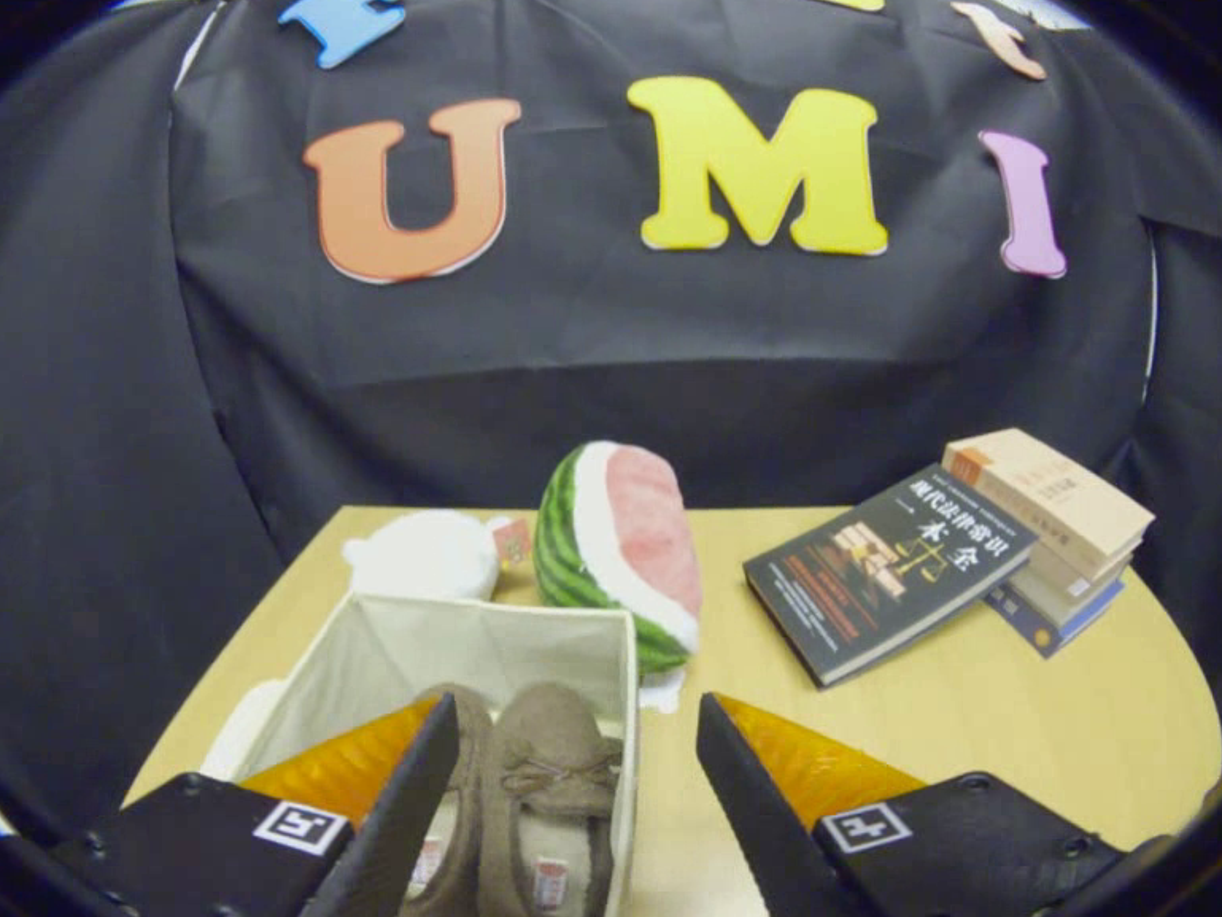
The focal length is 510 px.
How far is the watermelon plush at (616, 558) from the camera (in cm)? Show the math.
Actual size ≈ 13.7 cm
Opposite edges: (537, 573), (694, 545)
Size in the image = √((694 − 537)² + (573 − 545)²) = 159 px
Distance from the camera = focal length × actual size / size in the image = 510 × 13.7 / 159 = 43.9 cm
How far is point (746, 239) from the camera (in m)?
0.599
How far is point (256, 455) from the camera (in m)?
0.783
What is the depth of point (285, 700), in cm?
21.6
